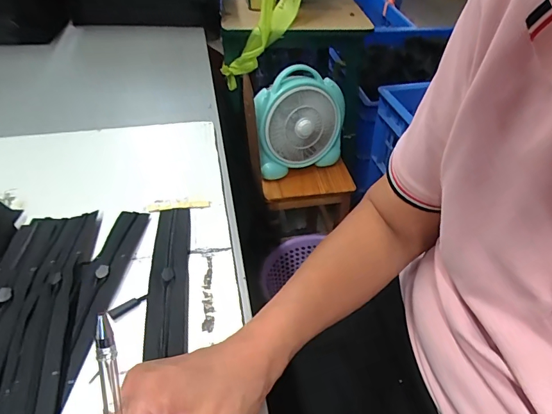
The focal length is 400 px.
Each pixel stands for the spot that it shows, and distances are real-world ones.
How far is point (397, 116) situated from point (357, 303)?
747mm

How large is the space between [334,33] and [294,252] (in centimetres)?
53.1

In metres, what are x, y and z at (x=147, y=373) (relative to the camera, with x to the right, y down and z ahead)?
(-0.072, 0.094, 0.235)

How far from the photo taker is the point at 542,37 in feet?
0.601

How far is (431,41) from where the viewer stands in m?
1.520

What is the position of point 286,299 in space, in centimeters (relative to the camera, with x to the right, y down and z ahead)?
(0.9, 7.2, 31.3)

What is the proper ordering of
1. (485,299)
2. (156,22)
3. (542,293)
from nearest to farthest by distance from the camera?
(542,293), (485,299), (156,22)

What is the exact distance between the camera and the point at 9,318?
13.19 inches

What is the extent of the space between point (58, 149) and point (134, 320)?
324 mm

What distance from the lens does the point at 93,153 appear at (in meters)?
0.580

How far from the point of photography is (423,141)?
0.309 meters

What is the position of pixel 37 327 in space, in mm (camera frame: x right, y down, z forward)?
(-184, 94, 328)

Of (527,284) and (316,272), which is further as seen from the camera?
(316,272)

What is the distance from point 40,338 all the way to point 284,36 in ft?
2.474

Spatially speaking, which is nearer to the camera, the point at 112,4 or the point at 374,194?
the point at 374,194

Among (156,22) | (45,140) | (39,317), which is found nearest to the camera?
(39,317)

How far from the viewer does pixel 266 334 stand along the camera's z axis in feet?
0.916

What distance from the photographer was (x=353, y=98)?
1.012 meters

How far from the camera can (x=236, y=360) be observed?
25.6 centimetres

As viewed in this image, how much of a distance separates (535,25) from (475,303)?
185 millimetres

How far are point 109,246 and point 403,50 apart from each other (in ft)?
4.991

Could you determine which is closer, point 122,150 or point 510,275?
point 510,275

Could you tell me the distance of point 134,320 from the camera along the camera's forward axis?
13.66 inches
